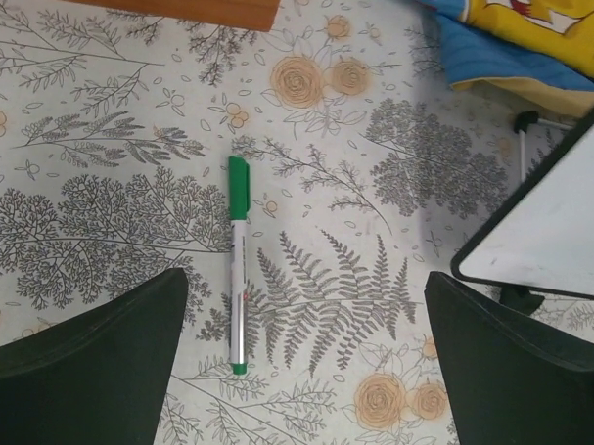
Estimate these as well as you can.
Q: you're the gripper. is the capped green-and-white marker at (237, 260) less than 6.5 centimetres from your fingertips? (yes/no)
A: no
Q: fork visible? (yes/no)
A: no
